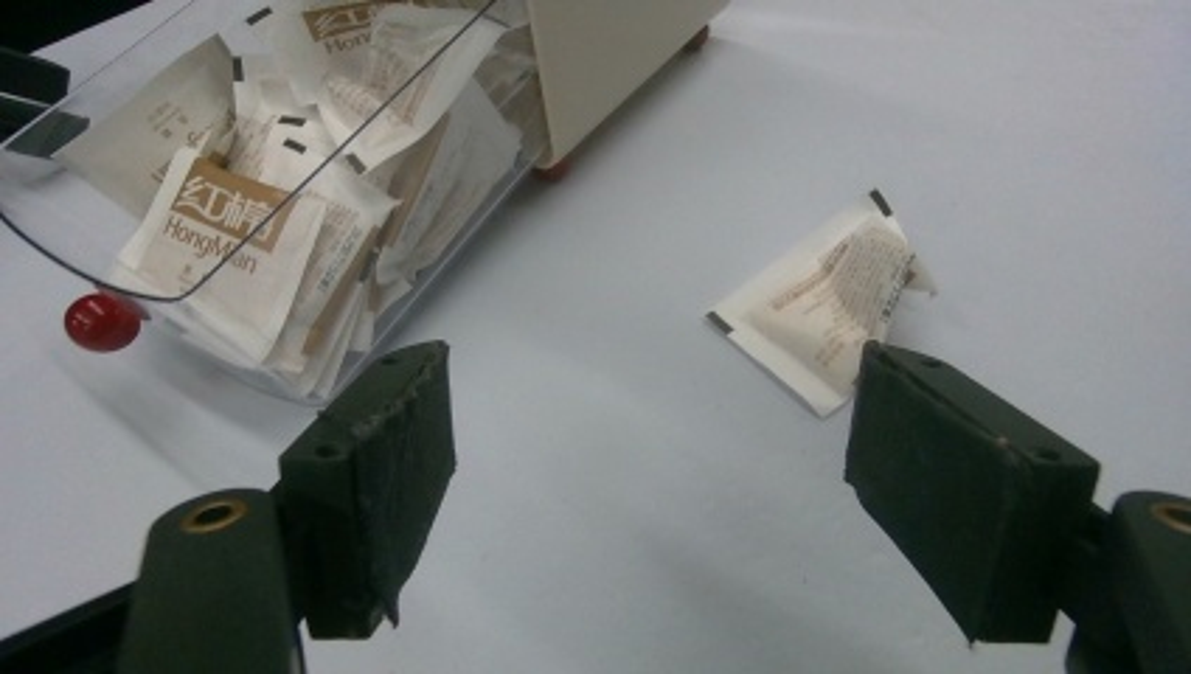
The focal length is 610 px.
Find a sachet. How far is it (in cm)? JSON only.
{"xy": [821, 301], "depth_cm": 18.5}
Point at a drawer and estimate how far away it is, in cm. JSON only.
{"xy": [282, 181], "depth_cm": 18.2}
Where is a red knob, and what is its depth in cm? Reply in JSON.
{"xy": [99, 321], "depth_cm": 17.0}
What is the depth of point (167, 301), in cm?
15.5
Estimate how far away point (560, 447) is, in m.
0.168
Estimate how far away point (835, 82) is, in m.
0.275
